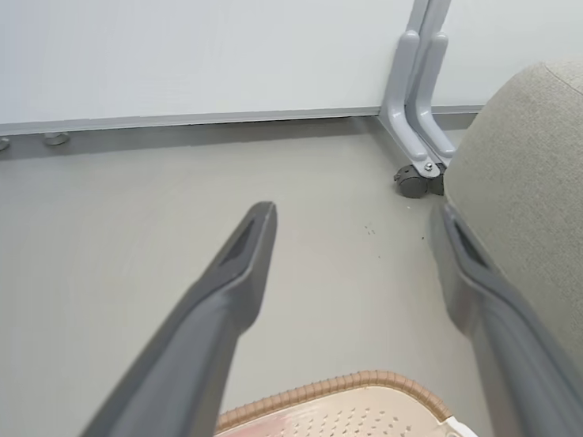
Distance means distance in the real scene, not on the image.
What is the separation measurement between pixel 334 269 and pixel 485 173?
0.814ft

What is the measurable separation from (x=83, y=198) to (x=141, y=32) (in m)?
0.260

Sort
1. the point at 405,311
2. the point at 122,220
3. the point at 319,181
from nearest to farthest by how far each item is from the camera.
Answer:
1. the point at 405,311
2. the point at 122,220
3. the point at 319,181

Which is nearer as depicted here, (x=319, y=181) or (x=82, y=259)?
(x=82, y=259)

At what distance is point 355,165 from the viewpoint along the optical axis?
2.414 feet

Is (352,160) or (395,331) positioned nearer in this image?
(395,331)

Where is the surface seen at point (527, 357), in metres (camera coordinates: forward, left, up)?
(0.061, -0.039, -0.023)

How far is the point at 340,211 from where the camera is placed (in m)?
0.650

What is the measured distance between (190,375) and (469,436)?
29.4 cm

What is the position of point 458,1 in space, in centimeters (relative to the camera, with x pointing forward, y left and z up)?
(62.6, -29.1, 38.1)

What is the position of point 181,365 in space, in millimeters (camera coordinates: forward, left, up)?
(67, 17, -24)

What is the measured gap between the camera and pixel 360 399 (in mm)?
332

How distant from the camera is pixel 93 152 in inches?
27.12

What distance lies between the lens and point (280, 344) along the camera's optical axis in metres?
0.491

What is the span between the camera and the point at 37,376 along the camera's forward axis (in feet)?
1.476

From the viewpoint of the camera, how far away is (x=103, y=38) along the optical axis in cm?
54.0

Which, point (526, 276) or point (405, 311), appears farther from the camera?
point (405, 311)

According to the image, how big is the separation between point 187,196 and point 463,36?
1.898 feet

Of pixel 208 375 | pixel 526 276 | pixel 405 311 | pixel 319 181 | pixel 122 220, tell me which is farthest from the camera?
pixel 319 181

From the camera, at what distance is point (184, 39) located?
56.8cm

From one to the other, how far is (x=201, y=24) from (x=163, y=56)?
74 mm

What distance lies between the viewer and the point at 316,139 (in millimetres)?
777

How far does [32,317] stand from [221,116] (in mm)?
389
